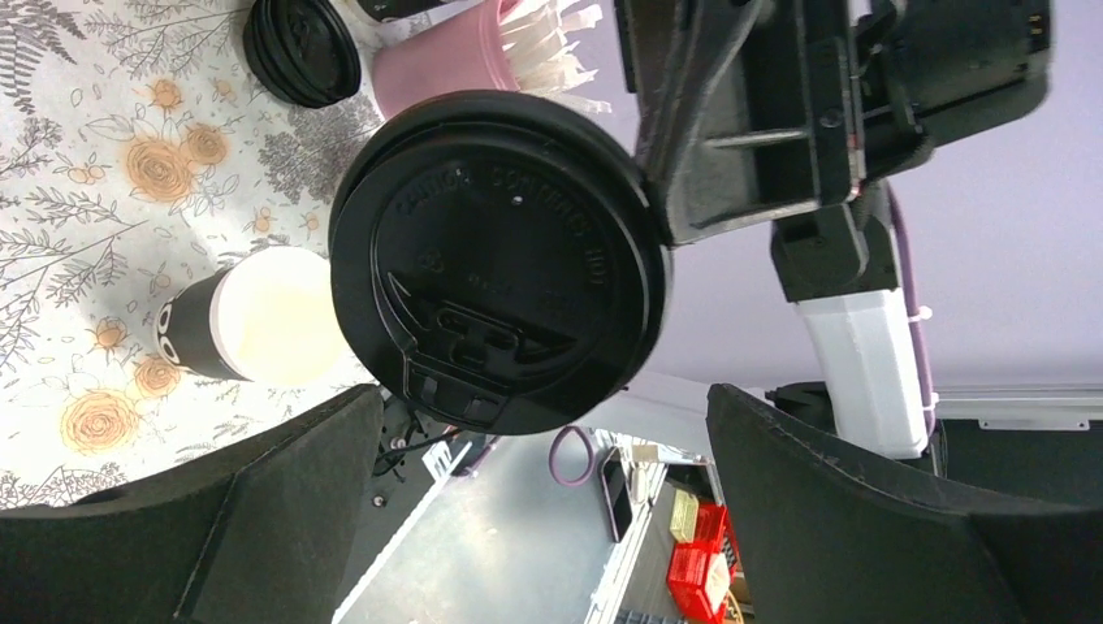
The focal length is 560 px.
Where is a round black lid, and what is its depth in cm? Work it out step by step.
Pixel: (502, 260)
Edges: (433, 98), (556, 428)
Apparent span = sqrt((556 - 433)**2 + (428 - 98)**2) = 352 px
Real span ~ 8.5 cm
Depth = focal length * real span / apparent span = 560 * 8.5 / 352 = 13.5 cm
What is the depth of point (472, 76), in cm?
50.9
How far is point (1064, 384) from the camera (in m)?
0.696
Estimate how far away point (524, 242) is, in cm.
12.6
